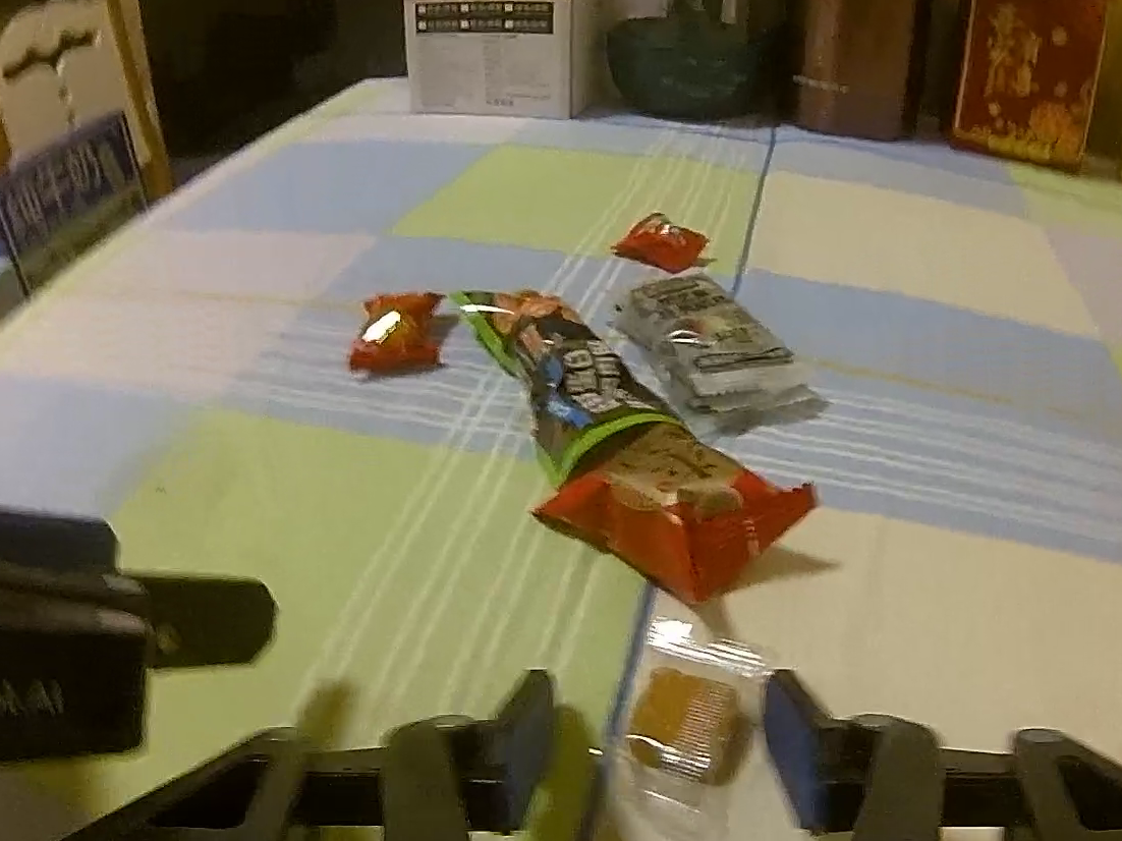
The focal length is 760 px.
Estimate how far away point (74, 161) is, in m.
0.60
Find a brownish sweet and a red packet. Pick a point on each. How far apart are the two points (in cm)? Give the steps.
Brownish sweet: at (686, 718), depth ≈ 15.1 cm
Red packet: at (397, 336), depth ≈ 25.6 cm
Offset across the image ≈ 14.3 cm
Depth offset = 25.6 − 15.1 = 10.5 cm
Distance = √(offset across the image² + depth offset²) = √(14.3² + 10.5²) = 17.7 cm
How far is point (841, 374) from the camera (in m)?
0.27
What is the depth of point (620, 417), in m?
0.21
